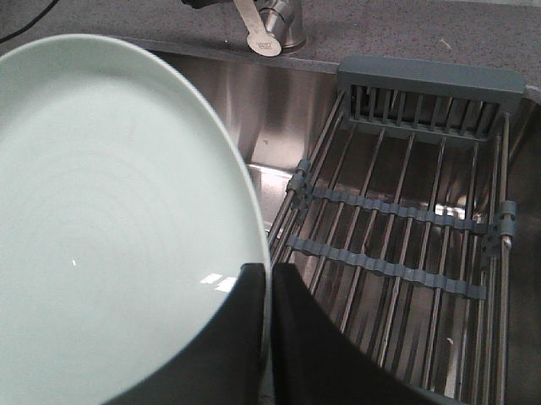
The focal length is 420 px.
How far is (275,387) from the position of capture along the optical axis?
0.322ft

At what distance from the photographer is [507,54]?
46.8 cm

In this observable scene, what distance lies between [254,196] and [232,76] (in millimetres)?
453

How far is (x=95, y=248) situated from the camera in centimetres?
16.7

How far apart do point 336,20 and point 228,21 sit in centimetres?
15.0

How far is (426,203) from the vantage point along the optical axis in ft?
1.413

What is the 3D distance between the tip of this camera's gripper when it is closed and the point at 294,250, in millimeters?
274

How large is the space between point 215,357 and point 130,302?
0.321 ft

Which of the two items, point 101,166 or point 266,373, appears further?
point 101,166

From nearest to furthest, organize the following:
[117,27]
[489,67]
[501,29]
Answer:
[489,67], [501,29], [117,27]

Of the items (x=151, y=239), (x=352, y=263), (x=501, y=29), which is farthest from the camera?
(x=501, y=29)

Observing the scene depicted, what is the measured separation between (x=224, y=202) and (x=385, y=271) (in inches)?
10.88

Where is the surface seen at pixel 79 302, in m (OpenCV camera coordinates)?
(-0.074, 0.044, 0.164)

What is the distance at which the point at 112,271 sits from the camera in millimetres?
163

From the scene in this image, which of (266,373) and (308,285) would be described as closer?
(266,373)

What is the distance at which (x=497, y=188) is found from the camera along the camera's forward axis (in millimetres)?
395

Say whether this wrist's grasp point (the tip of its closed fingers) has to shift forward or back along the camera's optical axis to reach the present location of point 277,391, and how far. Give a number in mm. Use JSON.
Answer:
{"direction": "back", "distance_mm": 31}

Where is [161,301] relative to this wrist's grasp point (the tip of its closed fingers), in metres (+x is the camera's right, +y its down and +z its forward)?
(-0.040, 0.011, 0.033)

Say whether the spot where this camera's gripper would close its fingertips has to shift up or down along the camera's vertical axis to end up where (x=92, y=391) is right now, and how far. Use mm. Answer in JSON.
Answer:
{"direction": "down", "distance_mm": 44}

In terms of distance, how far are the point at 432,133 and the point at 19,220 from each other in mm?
433

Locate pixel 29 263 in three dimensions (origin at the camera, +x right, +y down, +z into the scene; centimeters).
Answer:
(-9.9, 3.1, 17.5)

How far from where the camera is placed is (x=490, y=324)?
12.67 inches

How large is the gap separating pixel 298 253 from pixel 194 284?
0.862 ft

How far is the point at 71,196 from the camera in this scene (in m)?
0.174

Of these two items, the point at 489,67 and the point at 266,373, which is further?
the point at 489,67

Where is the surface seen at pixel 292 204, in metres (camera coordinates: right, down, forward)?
(0.023, 0.014, 0.398)

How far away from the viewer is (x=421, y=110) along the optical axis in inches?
18.91
